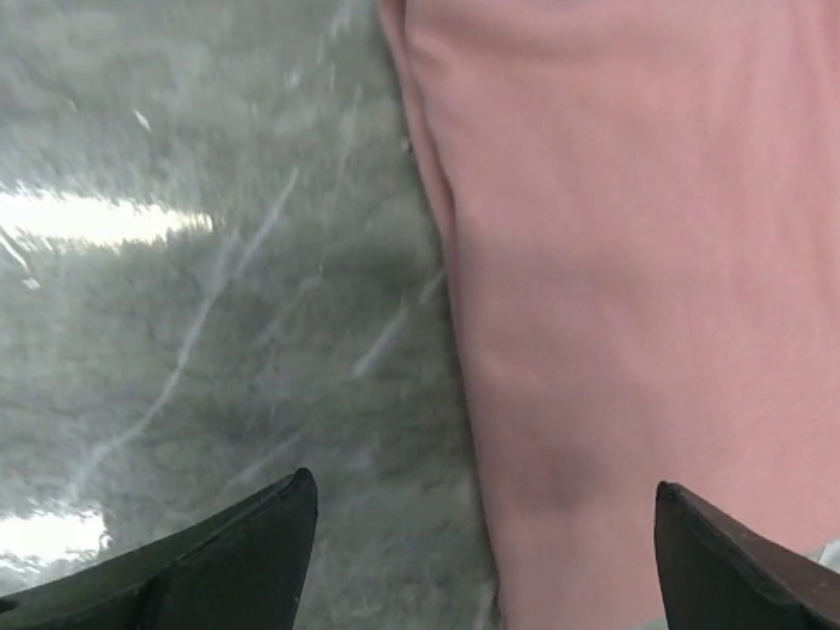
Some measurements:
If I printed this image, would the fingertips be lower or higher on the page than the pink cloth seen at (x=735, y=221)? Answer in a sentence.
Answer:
The fingertips are lower in the image.
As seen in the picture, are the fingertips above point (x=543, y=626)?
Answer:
Yes.
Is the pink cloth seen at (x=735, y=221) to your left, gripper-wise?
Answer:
no
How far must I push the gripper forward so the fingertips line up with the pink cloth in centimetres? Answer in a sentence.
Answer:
Ignoring sideways offset, the pink cloth is ahead of the fingertips along the gripper's axis by 11.9 cm.
